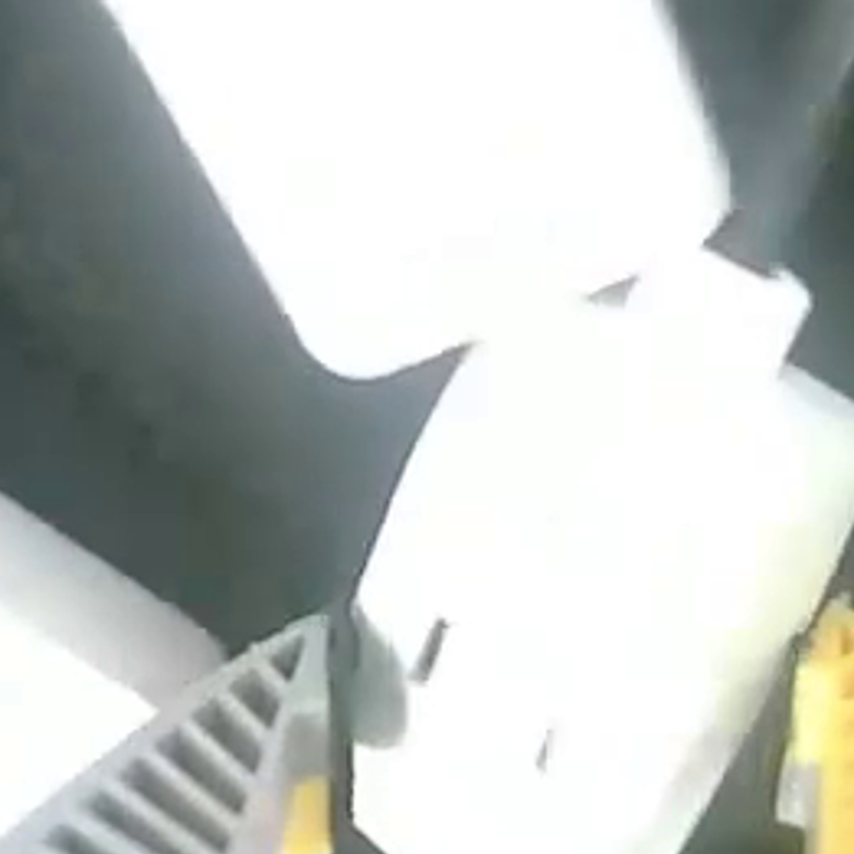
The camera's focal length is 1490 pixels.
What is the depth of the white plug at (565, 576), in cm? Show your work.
Real size: about 3.5 cm
Endpoints: (400, 483), (768, 691)
Apparent size = sqrt((768 - 400)^2 + (691 - 483)^2) = 423 px
Depth = focal length * real size / apparent size = 1490 * 3.5 / 423 = 12.3 cm
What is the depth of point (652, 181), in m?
0.107
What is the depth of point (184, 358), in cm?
12.2
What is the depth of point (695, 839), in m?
0.147
